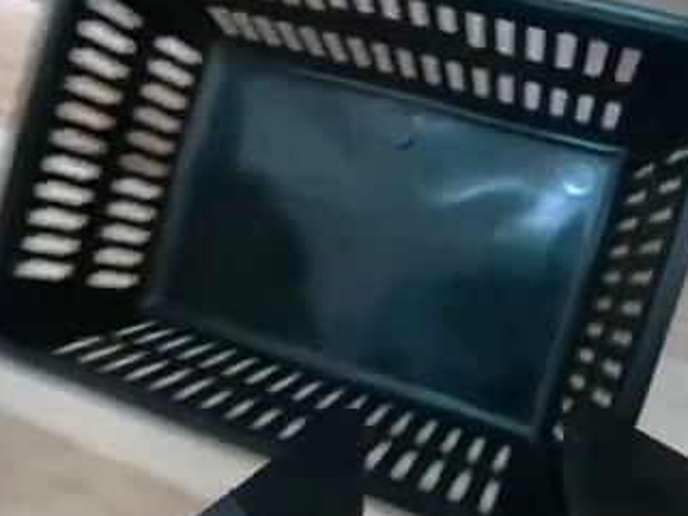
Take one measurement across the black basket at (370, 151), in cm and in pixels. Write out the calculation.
Physical span ≈ 15.5 cm
Opposite edges: (28, 96), (674, 307)
Span in pixels = sqrt((674 - 28)^2 + (307 - 96)^2) = 680 px
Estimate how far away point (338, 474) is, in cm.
8.4
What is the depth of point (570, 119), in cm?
18.4
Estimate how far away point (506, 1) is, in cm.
14.1
